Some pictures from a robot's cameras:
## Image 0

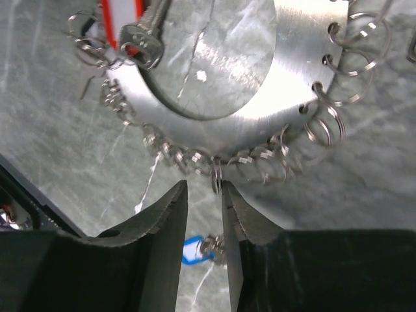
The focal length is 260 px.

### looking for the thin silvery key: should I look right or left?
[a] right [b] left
[b]

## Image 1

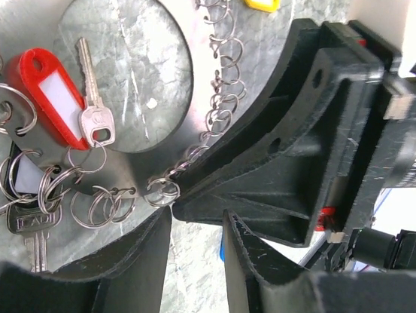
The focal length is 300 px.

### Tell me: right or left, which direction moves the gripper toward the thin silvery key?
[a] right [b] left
[b]

